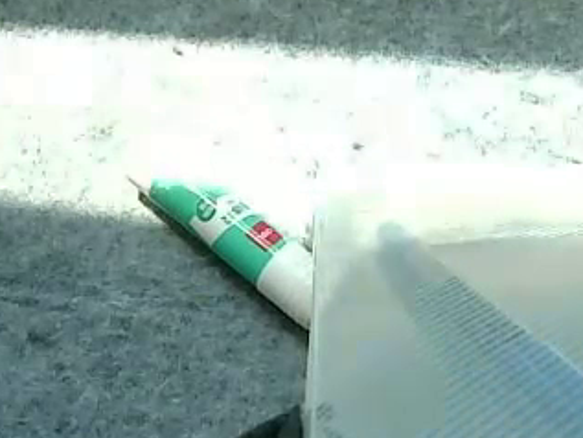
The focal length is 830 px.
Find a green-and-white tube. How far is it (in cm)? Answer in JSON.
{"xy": [273, 260], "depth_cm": 25.8}
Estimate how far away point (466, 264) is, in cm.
24.0
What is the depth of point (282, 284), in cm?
25.7
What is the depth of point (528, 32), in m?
0.29
